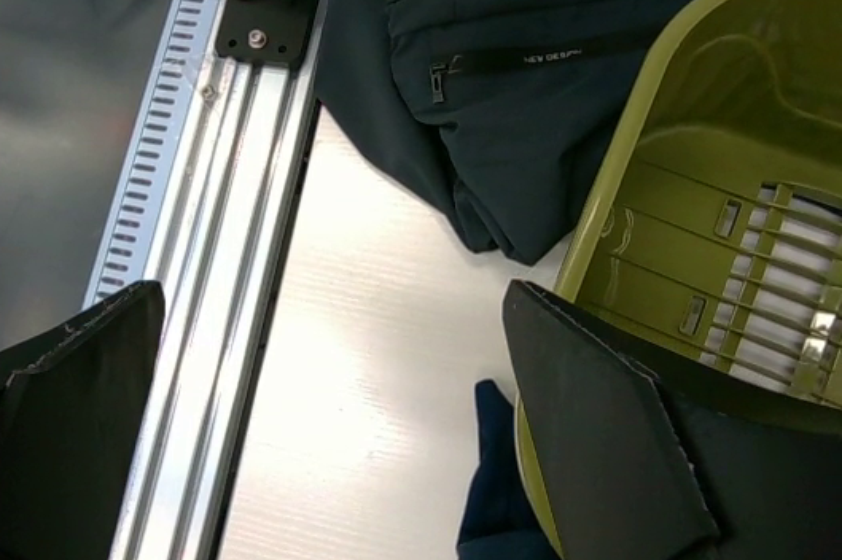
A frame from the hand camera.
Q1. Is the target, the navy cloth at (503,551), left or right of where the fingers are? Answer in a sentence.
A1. Compared with the jaws, the navy cloth at (503,551) is off to the right.

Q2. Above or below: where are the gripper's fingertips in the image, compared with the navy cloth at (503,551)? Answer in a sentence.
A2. The gripper's fingertips appear above the navy cloth at (503,551) in the image.

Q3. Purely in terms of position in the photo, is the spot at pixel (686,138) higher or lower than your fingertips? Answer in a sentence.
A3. In the photo, the spot at pixel (686,138) appears higher than the fingertips.

